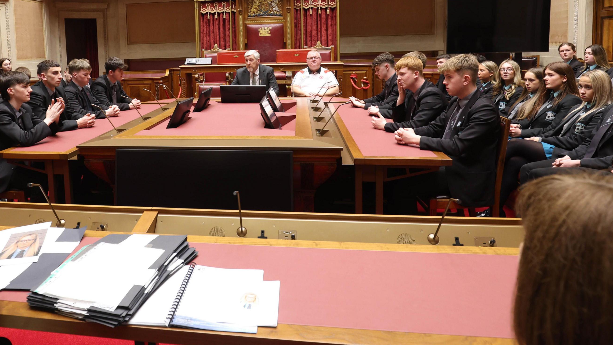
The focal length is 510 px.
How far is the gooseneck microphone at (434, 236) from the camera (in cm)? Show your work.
Edges: (455, 198), (431, 244)
Actual size parallel to the image plane ≈ 15.8 cm
Size in the image = √((455 - 431)² + (244 - 198)²) = 52 px
Distance from the camera = focal length · actual size / size in the image = 510 · 15.8 / 52 = 155.0 cm
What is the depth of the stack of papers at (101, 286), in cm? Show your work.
Edges: (27, 301), (197, 253)
Actual size parallel to the image plane ≈ 41.2 cm
Size in the image = √((197 - 27)² + (301 - 253)²) = 177 px
Distance from the camera = focal length · actual size / size in the image = 510 · 41.2 / 177 = 118.7 cm
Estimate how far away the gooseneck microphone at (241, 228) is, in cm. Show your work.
Edges: (238, 191), (241, 237)
Actual size parallel to the image plane ≈ 14.9 cm
Size in the image = √((241 - 238)² + (237 - 191)²) = 46 px
Distance from the camera = focal length · actual size / size in the image = 510 · 14.9 / 46 = 165.2 cm
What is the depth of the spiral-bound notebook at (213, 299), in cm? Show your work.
Edges: (136, 311), (277, 322)
Actual size parallel to the image plane ≈ 31.5 cm
Size in the image = √((277 - 136)² + (322 - 311)²) = 141 px
Distance from the camera = focal length · actual size / size in the image = 510 · 31.5 / 141 = 113.9 cm
